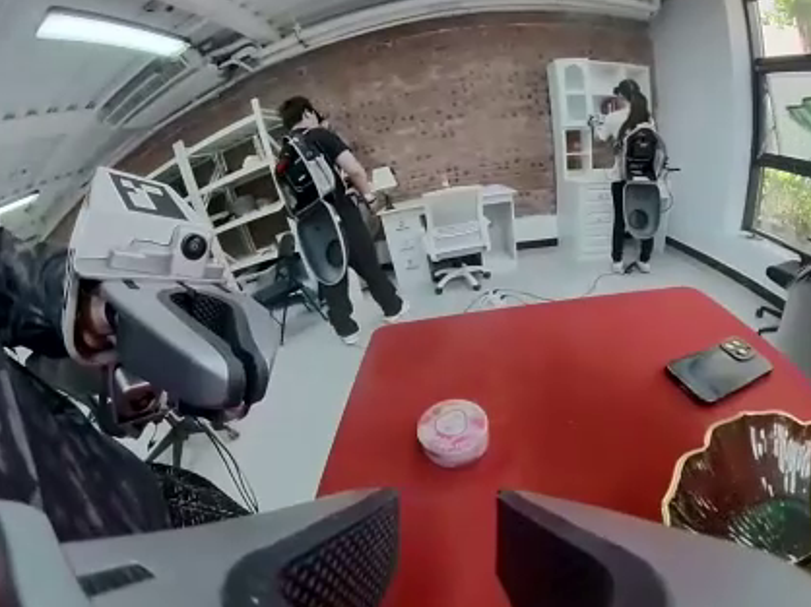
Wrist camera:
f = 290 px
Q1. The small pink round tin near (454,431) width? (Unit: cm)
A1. 6.5 cm

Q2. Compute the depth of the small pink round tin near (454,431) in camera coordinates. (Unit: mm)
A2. 266 mm

